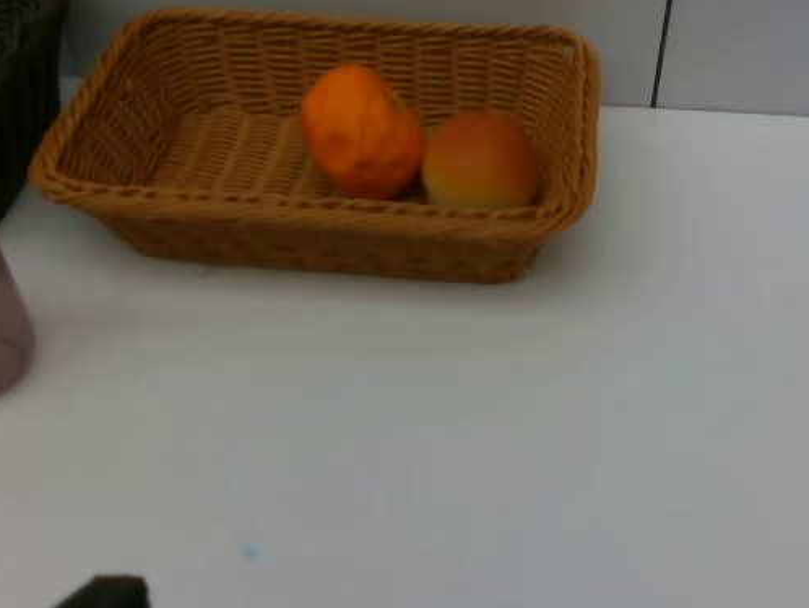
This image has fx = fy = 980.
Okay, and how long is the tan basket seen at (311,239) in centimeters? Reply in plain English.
My estimate is 29.6 cm.
